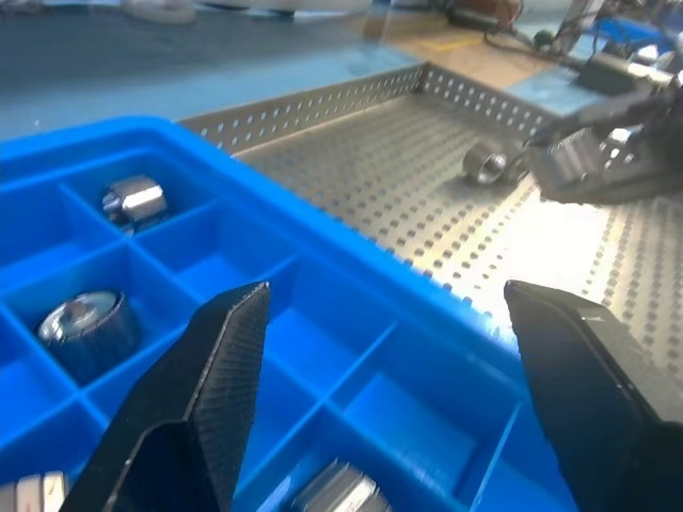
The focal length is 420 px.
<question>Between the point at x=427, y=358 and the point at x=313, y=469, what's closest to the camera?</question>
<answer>The point at x=313, y=469.</answer>
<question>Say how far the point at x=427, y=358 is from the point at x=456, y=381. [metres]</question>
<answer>About 0.014 m.</answer>
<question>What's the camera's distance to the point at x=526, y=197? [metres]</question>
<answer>About 0.375 m.</answer>
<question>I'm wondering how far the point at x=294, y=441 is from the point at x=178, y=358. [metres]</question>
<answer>About 0.078 m.</answer>
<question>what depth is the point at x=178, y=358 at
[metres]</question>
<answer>About 0.070 m.</answer>
